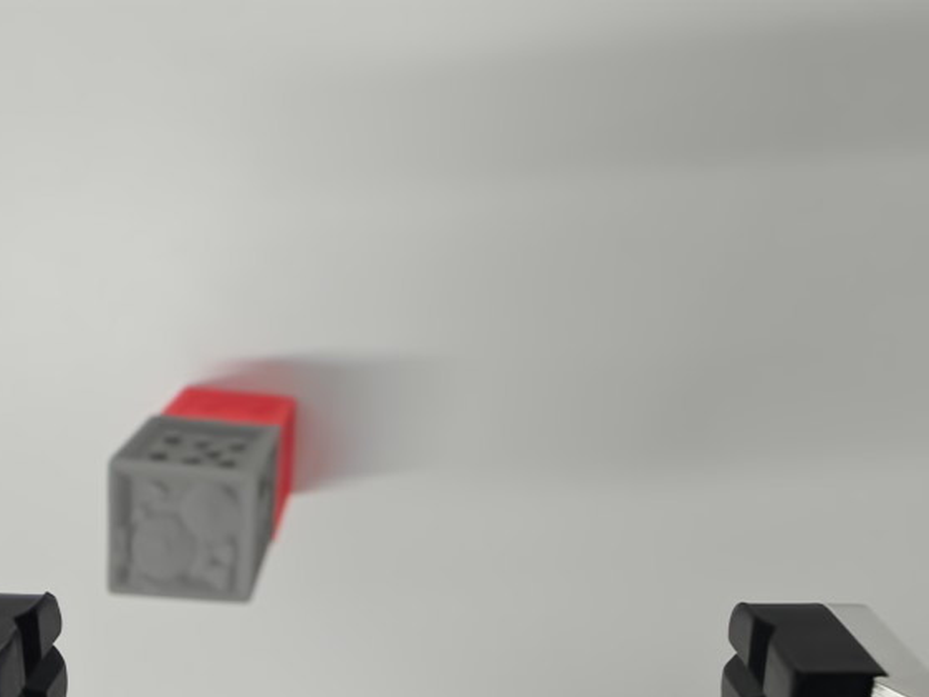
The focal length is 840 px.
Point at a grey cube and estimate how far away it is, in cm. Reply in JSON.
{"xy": [191, 484], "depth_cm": 30.8}
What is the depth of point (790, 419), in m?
0.413
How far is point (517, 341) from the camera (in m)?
0.402
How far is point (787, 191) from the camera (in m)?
0.381
